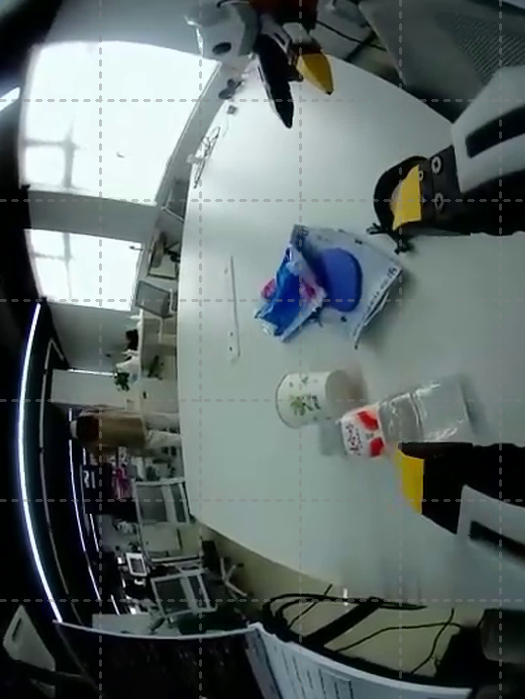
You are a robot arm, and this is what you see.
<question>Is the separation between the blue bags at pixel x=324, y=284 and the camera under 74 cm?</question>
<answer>Yes</answer>
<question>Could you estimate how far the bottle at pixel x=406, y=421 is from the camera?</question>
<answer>Roughly 20.3 cm from the viewpoint.</answer>
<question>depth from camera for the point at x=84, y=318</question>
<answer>The camera is 441.2 cm from the point at x=84, y=318.</answer>
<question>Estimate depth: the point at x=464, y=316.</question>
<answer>It's 19.8 cm away.</answer>
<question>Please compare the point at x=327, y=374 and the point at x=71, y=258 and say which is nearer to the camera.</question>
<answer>The point at x=327, y=374 is in front.</answer>
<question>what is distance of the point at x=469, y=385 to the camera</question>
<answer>Somewhere near 19.0 cm.</answer>
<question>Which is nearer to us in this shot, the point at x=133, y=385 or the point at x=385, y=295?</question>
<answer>Going with the point at x=385, y=295.</answer>
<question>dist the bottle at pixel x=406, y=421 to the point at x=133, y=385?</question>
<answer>Close to 373.8 cm.</answer>
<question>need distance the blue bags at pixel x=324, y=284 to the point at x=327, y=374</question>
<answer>They're about 13.0 cm apart.</answer>
